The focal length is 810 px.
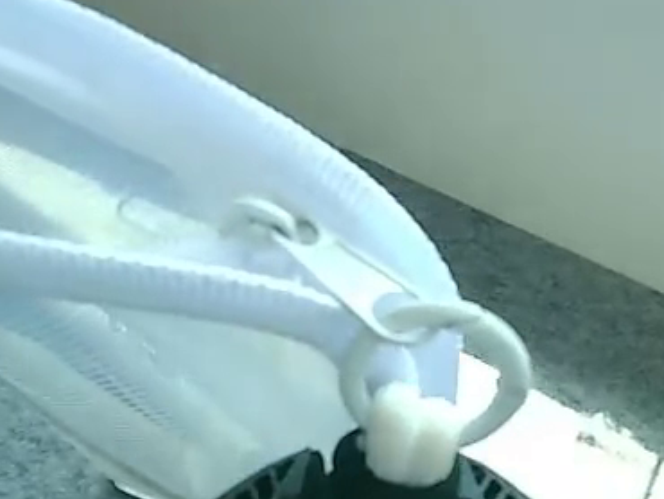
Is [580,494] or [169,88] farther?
[580,494]

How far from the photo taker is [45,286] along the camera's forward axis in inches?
4.16

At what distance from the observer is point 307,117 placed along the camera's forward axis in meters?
0.545

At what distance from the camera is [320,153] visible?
0.356 feet

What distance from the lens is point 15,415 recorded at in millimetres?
324

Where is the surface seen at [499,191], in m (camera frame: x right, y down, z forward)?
(0.099, -0.034, 0.474)

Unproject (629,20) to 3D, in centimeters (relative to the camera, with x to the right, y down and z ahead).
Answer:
(14.3, -11.0, 39.1)

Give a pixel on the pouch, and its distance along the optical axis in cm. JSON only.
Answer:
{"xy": [157, 106], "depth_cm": 12.2}

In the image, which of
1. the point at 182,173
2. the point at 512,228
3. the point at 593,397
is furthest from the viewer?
the point at 512,228

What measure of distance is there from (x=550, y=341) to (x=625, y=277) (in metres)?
0.082

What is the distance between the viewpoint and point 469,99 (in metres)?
0.463

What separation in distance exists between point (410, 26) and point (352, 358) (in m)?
0.394

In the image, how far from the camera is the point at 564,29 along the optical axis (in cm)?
41.3

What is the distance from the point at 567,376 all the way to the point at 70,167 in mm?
284

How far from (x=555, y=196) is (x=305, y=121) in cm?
17.9

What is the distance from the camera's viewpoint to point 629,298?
1.391 feet

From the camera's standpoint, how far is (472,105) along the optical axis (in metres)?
0.463

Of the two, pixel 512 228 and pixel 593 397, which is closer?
pixel 593 397
